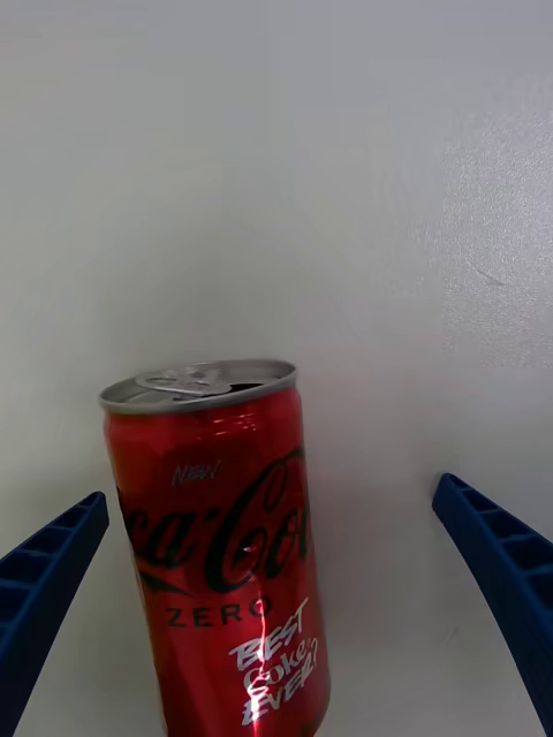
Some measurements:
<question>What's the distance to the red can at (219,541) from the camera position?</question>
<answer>The red can at (219,541) sits about 10.2cm away.</answer>
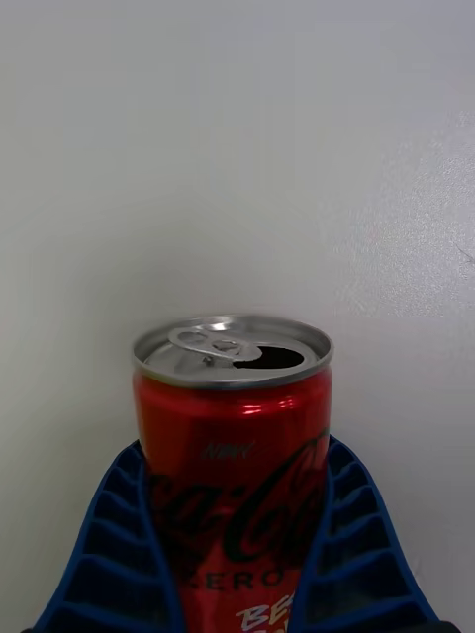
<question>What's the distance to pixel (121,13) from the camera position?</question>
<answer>Pixel (121,13) sits about 14.0cm away.</answer>
